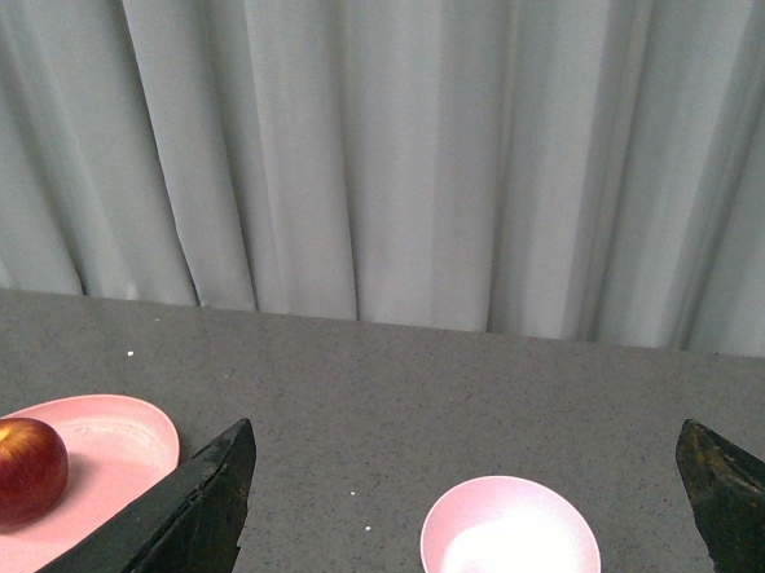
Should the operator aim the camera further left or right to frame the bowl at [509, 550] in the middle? Right.
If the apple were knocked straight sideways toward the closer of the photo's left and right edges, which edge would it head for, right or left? Left.
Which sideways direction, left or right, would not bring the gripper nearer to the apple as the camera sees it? Right.
